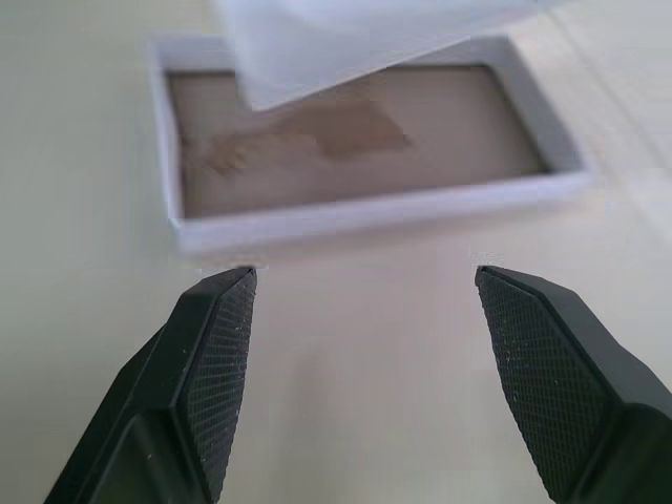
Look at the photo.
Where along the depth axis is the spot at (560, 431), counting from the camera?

6.7 centimeters

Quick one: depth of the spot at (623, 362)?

6.2 centimeters

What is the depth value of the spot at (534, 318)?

7.5 centimeters

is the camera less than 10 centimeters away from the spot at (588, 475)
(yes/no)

yes

